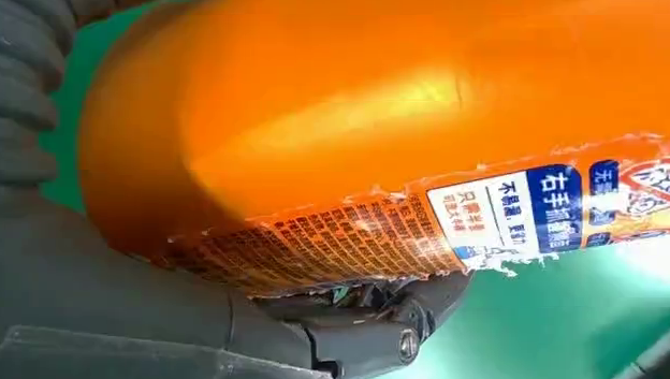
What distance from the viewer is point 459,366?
1.315 ft

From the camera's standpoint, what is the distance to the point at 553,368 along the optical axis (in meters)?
0.48

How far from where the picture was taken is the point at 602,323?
469 mm

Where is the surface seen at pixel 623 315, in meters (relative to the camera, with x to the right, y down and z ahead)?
(0.317, 0.138, 0.479)

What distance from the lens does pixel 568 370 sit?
1.655ft

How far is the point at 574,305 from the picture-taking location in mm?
422

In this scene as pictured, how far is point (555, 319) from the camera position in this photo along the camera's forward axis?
42.1 cm

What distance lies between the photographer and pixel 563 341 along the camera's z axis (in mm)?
456

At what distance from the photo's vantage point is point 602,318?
1.518 ft

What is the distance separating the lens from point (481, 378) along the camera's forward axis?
1.407 feet

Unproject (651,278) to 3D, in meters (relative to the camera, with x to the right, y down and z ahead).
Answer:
(0.330, 0.093, 0.453)

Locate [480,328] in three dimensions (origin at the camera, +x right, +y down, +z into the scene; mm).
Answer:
(123, 117, 378)
